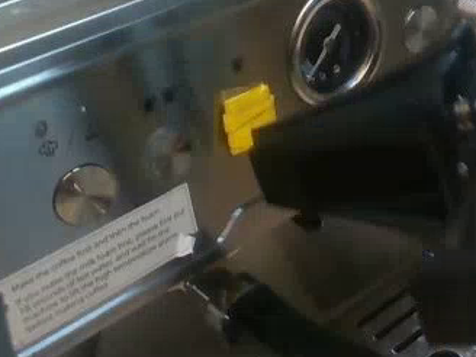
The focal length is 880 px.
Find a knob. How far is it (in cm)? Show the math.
Position in the image: (89, 189)
Opposite edges: (62, 220), (106, 170)
Size in the image = √((106 - 62)² + (220 - 170)²) = 67 px
Real size ≈ 1.9 cm
Depth = focal length · real size / size in the image = 880 · 1.9 / 67 = 25.0 cm
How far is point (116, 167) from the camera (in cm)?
26.3
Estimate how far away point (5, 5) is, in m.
0.263
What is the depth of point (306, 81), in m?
0.307
